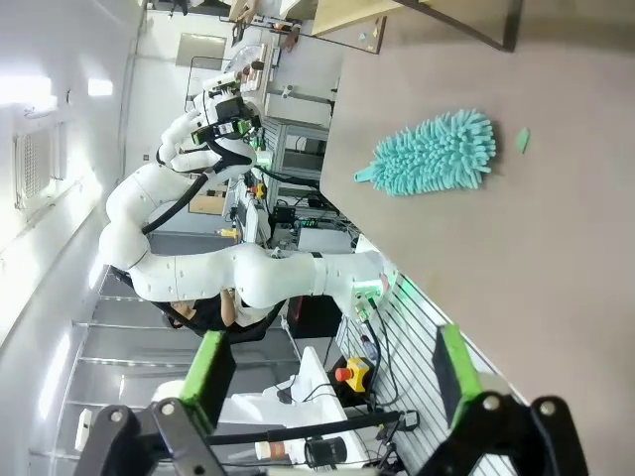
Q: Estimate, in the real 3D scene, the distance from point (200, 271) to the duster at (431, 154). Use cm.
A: 60.8 cm
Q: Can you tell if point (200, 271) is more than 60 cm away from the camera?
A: Yes
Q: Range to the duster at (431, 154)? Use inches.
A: 20.2 in
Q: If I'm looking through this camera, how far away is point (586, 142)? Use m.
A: 0.302 m
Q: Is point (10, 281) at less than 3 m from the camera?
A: Yes
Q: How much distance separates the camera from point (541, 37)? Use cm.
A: 34.0 cm
